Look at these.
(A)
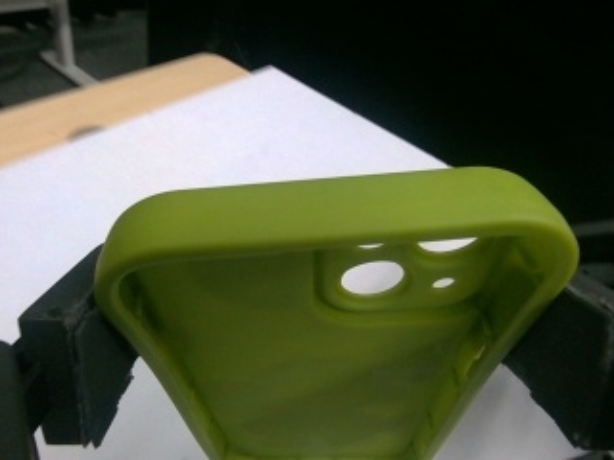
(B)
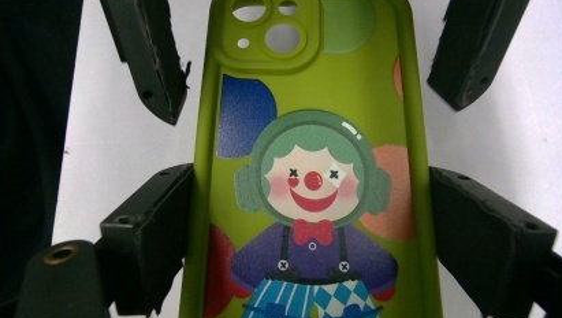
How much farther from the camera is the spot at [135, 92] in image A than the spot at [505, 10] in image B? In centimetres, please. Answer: 36.1 cm
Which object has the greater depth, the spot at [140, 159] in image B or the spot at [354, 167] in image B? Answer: the spot at [140, 159] in image B
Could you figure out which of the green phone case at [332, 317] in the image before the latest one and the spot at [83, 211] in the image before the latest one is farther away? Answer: the spot at [83, 211] in the image before the latest one
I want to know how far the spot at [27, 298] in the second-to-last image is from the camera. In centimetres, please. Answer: 22.8 cm
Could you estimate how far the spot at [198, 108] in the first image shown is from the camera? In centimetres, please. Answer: 41.2 cm
